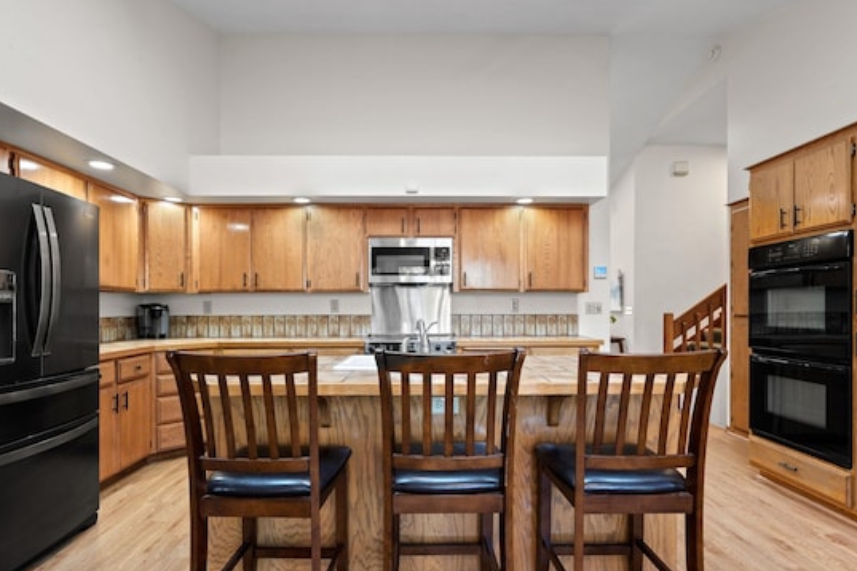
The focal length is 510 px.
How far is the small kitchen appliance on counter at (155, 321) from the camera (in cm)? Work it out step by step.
Edge pixels: (153, 303), (153, 339)
Physical size ≈ 32.6 cm
Size in pixels = 339 - 303 = 36 px
Depth = focal length · physical size / size in pixels = 510 · 32.6 / 36 = 461.8 cm
